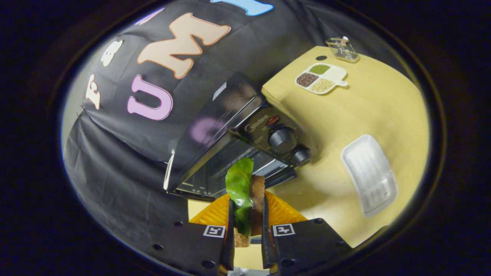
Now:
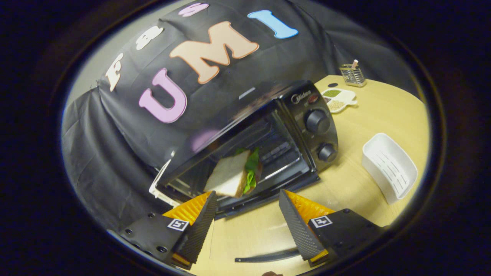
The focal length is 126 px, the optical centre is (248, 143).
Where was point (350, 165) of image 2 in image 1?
[331, 160]
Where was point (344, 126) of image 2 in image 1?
[331, 111]
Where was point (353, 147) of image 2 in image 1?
[338, 139]
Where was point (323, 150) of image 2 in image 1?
[297, 154]
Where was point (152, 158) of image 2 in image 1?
[158, 155]
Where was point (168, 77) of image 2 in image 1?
[145, 81]
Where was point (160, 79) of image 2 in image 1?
[138, 85]
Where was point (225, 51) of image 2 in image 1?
[194, 41]
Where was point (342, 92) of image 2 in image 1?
[332, 68]
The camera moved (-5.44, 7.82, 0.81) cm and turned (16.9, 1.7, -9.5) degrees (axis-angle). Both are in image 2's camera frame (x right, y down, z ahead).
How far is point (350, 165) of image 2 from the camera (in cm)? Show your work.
Match in image 1: (331, 160)
Lens distortion: too large to triangulate
Depth: about 19.1 cm
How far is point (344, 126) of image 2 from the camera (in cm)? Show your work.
Match in image 1: (331, 111)
Lens distortion: too large to triangulate
Depth: about 26.2 cm
